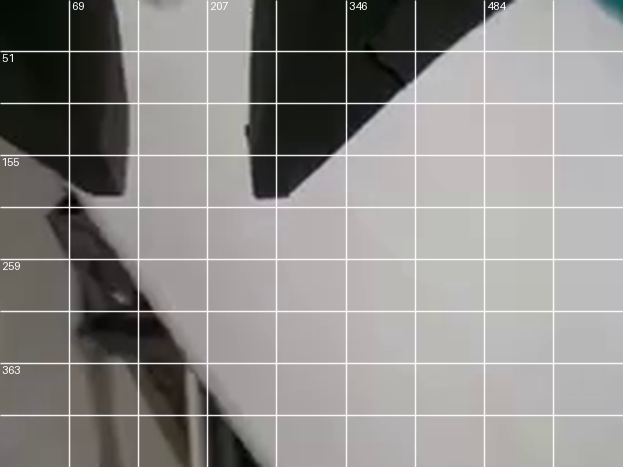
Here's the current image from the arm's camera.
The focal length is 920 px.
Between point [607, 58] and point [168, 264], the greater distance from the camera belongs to point [168, 264].
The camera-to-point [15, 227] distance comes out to 201.7 cm.
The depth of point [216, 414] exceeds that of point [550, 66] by 11.6 cm.
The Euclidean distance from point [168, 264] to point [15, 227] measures 188.4 cm.
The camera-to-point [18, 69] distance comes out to 7.5 cm.
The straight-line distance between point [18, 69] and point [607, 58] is 16.0 cm.
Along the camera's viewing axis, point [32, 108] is 8.1 cm out.
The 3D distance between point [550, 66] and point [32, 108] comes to 15.7 cm.
